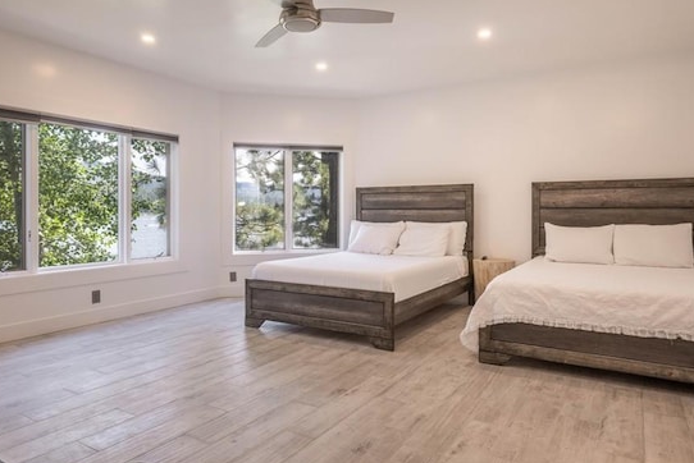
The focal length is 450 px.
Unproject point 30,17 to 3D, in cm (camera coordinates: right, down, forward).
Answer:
(-242, -165, 349)

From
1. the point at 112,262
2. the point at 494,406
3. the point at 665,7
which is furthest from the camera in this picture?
the point at 112,262

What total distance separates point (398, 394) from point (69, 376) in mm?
2159

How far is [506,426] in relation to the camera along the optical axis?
2279 millimetres

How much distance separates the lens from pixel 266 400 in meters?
2.62

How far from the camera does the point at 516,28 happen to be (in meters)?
3.59

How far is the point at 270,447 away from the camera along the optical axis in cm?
212

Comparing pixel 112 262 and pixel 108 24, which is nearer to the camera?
pixel 108 24

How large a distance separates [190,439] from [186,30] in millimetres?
3090

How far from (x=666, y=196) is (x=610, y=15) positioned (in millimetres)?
1822

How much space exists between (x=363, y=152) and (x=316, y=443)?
14.4 feet

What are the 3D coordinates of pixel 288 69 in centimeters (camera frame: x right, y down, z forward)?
(-61, -171, 474)

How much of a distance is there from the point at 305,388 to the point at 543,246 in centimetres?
308

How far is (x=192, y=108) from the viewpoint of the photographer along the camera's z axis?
541 cm

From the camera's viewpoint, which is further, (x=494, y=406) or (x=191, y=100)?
(x=191, y=100)

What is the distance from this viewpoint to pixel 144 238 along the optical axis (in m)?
5.06

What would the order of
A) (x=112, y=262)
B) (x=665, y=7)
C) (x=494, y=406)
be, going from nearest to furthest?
(x=494, y=406), (x=665, y=7), (x=112, y=262)

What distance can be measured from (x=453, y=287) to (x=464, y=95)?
2286 mm

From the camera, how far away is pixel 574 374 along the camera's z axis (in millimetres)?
2998

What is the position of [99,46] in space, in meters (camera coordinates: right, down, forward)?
(-2.24, -1.68, 4.11)

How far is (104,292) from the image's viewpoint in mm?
4563

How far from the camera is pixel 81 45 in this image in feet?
13.4

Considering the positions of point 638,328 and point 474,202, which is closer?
point 638,328
